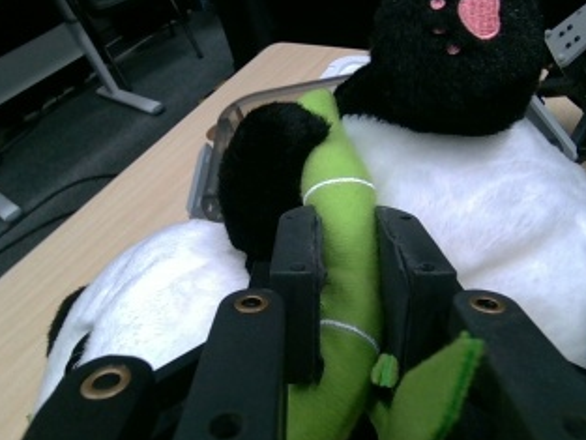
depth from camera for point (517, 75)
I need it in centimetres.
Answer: 12.9 cm
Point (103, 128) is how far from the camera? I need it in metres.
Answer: 1.937 m
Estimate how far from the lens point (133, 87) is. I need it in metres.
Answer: 2.166 m
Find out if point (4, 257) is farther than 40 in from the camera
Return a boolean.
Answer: true
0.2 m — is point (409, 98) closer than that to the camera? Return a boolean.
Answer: true
